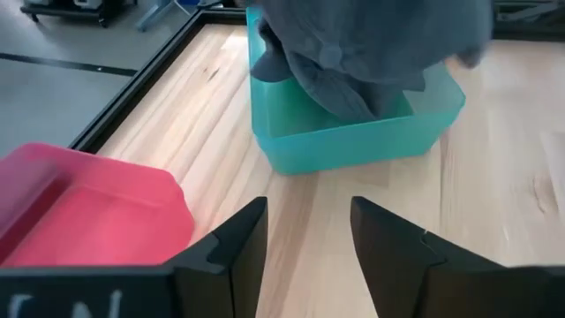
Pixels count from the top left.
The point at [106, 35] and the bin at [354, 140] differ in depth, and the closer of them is the bin at [354, 140].
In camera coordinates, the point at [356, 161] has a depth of twenty-nine centimetres.
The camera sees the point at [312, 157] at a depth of twenty-eight centimetres.
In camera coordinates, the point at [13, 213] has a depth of twenty-eight centimetres.
